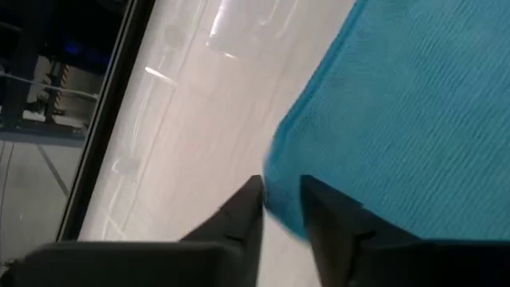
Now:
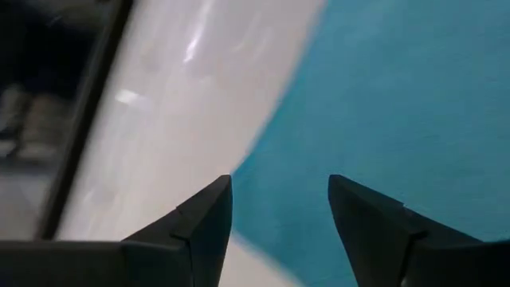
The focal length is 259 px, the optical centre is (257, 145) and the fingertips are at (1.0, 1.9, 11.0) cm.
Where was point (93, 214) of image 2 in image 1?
[118, 183]
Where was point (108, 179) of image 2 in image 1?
[133, 150]
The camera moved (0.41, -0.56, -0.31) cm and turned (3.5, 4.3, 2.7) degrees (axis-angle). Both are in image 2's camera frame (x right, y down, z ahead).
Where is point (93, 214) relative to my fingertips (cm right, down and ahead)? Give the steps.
Match in image 1: (118, 183)
Lens distortion: small
Without the rotation = (118, 183) rotated by (-3.5, -4.3, -2.7) degrees = (92, 209)
Parallax in y = 209 - 214 = -5 px, too small to triangulate
Estimated depth ≈ 28.0 cm
Right of the camera ≈ -17.9 cm
Down from the camera ≈ 7.5 cm
Offset = (right, down, depth) - fingertips = (-17.9, 7.5, 28.0) - (1.0, 1.9, 11.0) = (-18.9, 5.6, 17.0) cm
Between the fingers? no
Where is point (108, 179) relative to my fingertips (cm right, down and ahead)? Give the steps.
Match in image 1: (133, 150)
Lens distortion: small
Without the rotation = (133, 150) rotated by (-3.5, -4.3, -2.7) degrees = (108, 173)
Parallax in y = 173 - 179 = -6 px, too small to triangulate
Estimated depth ≈ 27.5 cm
Right of the camera = (x - centre x) · depth / focal length = (108 - 257) · 27.5 / 259 = -15.8 cm
Down from the camera = (y - centre y) · depth / focal length = (179 - 145) · 27.5 / 259 = 3.6 cm
Offset = (right, down, depth) - fingertips = (-15.8, 3.6, 27.5) - (1.0, 1.9, 11.0) = (-16.8, 1.7, 16.5) cm
Between the fingers? no
